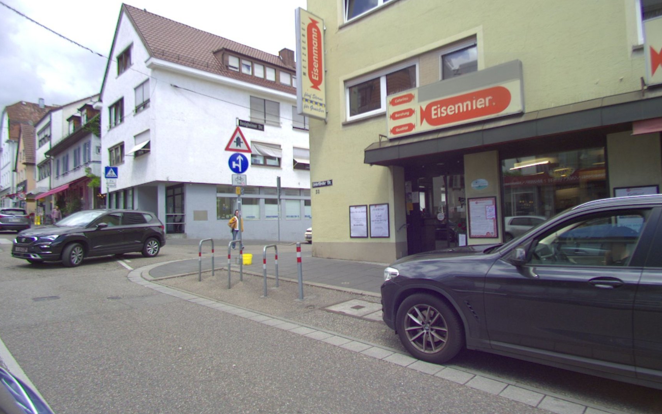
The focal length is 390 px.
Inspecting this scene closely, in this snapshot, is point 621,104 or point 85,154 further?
point 85,154

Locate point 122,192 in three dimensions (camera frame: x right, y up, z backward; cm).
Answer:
(-1267, 85, -2362)

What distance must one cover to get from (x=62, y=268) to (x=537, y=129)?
471 inches

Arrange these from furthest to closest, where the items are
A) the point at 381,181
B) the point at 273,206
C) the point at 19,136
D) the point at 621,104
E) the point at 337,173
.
the point at 19,136 → the point at 273,206 → the point at 337,173 → the point at 381,181 → the point at 621,104

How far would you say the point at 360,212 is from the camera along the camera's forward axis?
10.7 m

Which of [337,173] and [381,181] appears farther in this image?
[337,173]

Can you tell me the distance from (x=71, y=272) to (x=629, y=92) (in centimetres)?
1280

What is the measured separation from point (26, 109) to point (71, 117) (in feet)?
91.0

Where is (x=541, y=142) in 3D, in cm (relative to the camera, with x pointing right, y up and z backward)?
(421, 124, -769)

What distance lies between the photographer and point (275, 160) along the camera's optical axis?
82.5 ft

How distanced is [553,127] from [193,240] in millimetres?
18535

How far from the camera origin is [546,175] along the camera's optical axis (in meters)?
11.5

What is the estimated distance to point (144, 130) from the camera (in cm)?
2081

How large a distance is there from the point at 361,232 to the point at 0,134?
71463 millimetres

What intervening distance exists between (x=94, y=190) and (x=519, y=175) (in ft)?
93.7

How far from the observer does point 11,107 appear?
56.0 metres

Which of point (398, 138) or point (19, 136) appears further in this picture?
point (19, 136)

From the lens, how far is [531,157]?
26.5ft

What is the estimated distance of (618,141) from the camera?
269 inches

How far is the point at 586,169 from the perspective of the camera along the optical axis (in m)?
12.0

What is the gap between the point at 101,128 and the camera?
25.9m

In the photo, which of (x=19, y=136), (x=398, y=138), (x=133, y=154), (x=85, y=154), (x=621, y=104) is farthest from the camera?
(x=19, y=136)

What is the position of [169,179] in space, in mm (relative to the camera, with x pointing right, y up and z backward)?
(-8357, 1384, -20079)
